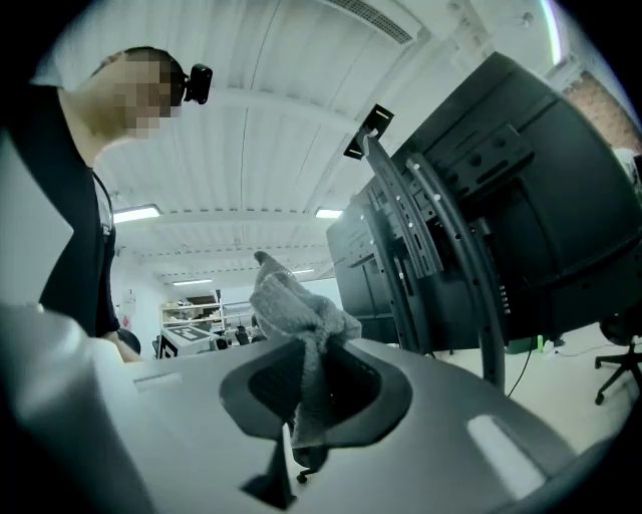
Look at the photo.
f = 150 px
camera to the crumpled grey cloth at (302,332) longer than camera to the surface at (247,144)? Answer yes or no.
No.
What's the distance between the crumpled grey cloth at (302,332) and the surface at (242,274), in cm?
540.8 cm.
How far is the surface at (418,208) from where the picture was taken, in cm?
34.1 cm.
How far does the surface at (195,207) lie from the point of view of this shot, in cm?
186.2 cm.
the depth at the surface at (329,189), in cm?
231.6 cm.
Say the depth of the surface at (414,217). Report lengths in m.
0.350 m.
